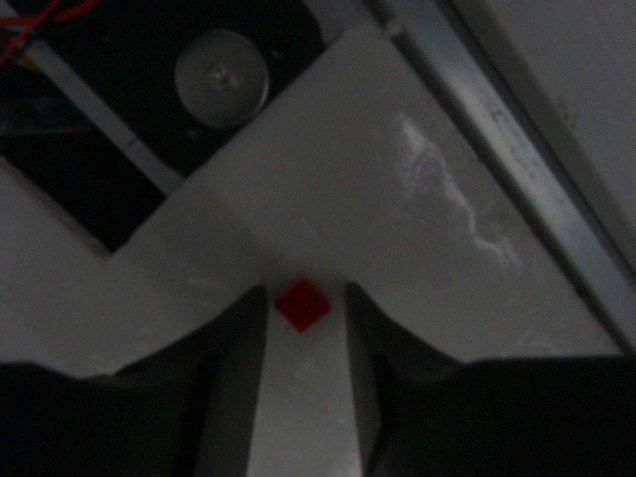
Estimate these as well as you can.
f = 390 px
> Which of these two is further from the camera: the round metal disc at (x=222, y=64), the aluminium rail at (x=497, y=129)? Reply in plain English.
the aluminium rail
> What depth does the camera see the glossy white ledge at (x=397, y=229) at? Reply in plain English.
Somewhere near 0.151 meters.
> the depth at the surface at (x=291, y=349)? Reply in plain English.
0.161 meters.
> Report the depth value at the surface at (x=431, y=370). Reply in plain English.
About 0.068 meters from the camera.
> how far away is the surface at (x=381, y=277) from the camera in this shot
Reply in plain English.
Somewhere near 0.155 meters.
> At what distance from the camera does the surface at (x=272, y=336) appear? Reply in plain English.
About 0.159 meters from the camera.
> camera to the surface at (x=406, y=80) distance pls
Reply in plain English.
Estimated at 0.139 meters.
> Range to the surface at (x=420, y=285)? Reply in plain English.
The depth is 0.157 meters.
